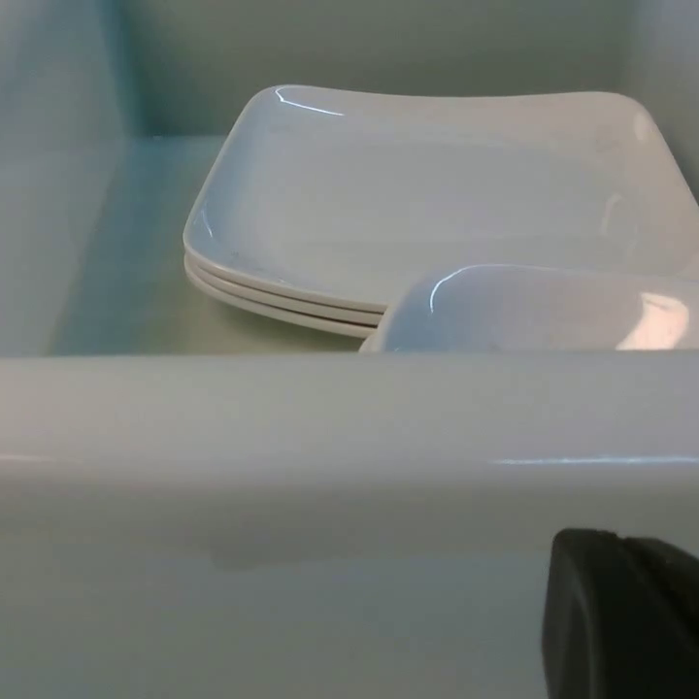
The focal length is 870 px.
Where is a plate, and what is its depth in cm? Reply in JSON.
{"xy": [369, 190], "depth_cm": 46.1}
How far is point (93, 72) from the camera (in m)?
0.499
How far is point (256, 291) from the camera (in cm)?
36.4
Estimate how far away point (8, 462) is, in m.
0.125
